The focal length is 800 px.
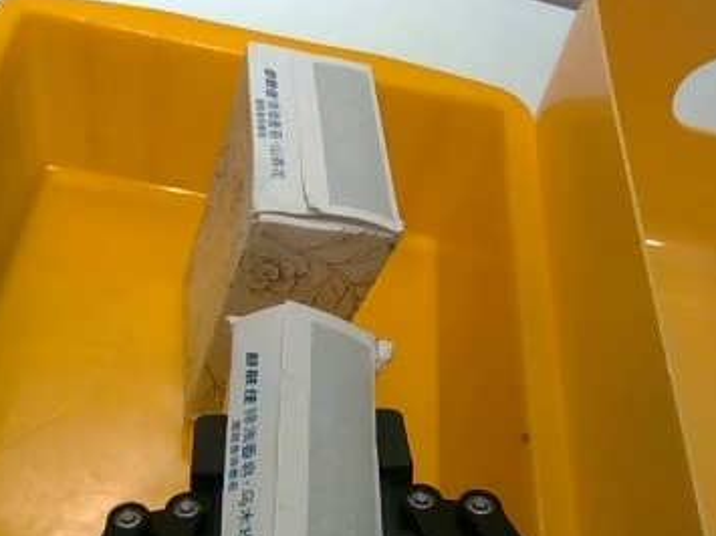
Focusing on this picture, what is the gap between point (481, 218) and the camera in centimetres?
27.9

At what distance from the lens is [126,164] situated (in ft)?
0.961

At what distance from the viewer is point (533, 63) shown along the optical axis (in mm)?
423

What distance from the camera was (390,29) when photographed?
0.410 metres

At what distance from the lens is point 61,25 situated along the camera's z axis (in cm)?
24.9

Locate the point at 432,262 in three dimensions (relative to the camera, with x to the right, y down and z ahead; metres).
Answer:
(0.028, -0.001, 0.316)

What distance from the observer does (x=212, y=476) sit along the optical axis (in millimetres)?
149

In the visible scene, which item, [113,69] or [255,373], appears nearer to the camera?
[255,373]

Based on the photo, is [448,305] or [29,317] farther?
[448,305]

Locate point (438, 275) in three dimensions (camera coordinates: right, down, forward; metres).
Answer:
(0.030, 0.003, 0.312)

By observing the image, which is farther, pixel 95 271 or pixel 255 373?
pixel 95 271

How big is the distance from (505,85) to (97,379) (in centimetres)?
25.3

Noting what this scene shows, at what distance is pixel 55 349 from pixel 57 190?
0.069 meters

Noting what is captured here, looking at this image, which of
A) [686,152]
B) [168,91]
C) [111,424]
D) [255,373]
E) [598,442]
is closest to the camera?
[255,373]

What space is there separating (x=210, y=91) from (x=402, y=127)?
0.066 metres

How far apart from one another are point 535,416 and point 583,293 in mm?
34

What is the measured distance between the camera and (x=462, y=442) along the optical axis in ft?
0.811

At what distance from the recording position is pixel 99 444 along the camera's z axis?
234 mm

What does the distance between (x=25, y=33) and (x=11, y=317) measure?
3.58 inches

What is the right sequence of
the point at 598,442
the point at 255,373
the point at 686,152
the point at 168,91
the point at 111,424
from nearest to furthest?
the point at 255,373 < the point at 598,442 < the point at 111,424 < the point at 168,91 < the point at 686,152

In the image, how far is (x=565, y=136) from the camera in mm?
243

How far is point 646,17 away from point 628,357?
147 millimetres

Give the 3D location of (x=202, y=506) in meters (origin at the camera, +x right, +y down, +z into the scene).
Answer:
(-0.029, 0.045, 0.144)
